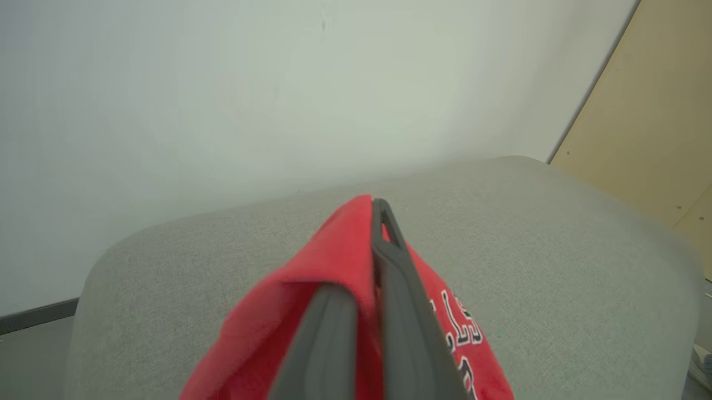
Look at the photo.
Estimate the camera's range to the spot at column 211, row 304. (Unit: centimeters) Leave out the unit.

27.4

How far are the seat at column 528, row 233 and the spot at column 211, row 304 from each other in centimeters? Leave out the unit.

43.4

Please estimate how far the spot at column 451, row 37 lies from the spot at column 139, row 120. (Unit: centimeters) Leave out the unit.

60.8

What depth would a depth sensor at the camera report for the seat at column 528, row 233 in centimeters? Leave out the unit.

41.7

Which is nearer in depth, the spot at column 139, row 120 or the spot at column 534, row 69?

spot at column 139, row 120

